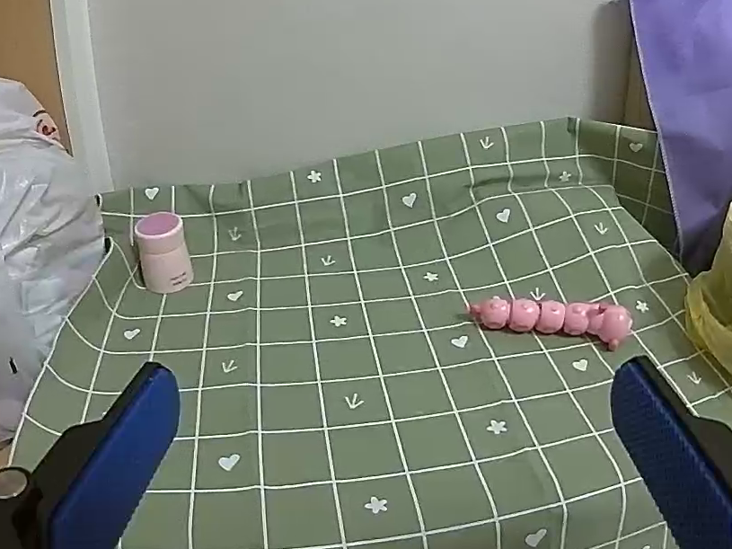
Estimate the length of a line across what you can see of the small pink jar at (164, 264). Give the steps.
Real size ≈ 8.1 cm
Endpoints: (154, 212), (171, 293)
Size in pixels = √((171 − 154)² + (293 − 212)²) = 83 px
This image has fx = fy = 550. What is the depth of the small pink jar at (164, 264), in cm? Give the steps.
Depth = focal length × real size ÷ size in pixels = 550 × 8.1 ÷ 83 = 53.7 cm
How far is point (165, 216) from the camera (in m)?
0.515
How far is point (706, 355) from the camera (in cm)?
42.9
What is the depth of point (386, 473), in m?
0.347
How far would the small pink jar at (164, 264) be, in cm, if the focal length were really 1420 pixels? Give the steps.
Depth = focal length × real size ÷ size in pixels = 1420 × 8.1 ÷ 83 = 138.6 cm
